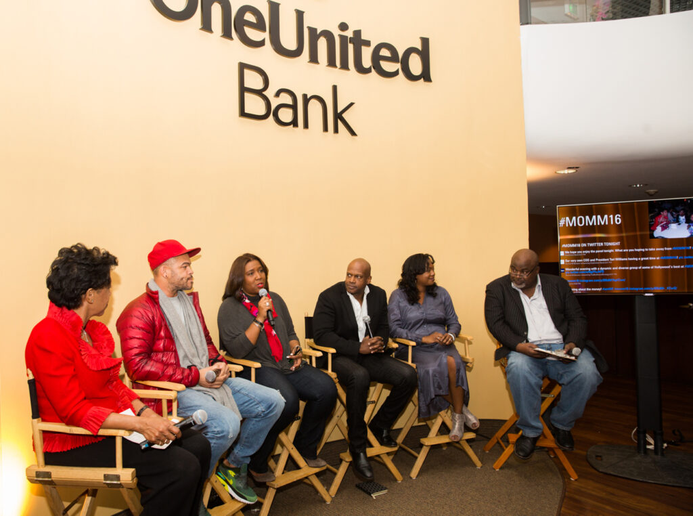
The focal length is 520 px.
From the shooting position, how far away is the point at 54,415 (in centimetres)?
218

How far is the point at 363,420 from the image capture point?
132 inches

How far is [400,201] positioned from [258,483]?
2422 mm

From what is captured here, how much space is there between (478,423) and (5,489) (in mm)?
2873

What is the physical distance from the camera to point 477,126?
4.66 meters

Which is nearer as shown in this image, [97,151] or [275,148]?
[97,151]

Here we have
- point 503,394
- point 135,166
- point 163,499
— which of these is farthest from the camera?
point 503,394

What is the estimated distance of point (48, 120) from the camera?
9.55ft

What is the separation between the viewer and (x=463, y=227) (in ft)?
15.0

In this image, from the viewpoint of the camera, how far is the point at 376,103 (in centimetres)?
428

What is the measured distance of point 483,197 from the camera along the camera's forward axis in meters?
4.64

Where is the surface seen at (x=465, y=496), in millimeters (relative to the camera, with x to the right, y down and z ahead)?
(742, 1486, 3229)

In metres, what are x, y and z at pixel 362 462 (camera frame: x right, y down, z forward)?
(0.10, 1.31, 3.31)

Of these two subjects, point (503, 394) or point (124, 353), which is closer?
point (124, 353)

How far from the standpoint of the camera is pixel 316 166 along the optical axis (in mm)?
3973

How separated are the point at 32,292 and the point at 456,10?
4.03 meters

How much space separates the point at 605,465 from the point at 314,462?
2.07 m

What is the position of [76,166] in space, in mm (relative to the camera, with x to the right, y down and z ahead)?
(-1568, -532, 2998)

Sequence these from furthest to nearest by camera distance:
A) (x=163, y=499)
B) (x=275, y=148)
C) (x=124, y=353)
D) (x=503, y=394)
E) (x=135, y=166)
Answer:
(x=503, y=394) > (x=275, y=148) > (x=135, y=166) > (x=124, y=353) > (x=163, y=499)

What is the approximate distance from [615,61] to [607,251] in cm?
229

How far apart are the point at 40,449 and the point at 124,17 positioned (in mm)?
2524

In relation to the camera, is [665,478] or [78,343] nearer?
[78,343]

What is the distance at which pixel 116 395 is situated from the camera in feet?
7.81
